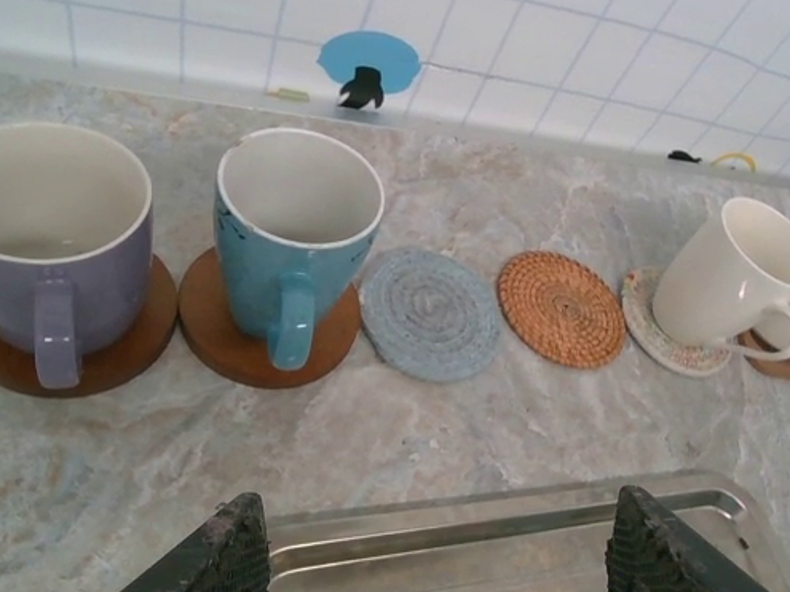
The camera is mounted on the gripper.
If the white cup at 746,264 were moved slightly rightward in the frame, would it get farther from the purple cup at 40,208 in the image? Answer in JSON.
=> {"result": "yes"}
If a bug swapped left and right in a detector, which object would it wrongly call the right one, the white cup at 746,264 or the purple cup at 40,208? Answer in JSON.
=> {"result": "the purple cup"}
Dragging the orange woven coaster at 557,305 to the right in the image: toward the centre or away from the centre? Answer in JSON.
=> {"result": "away from the centre"}
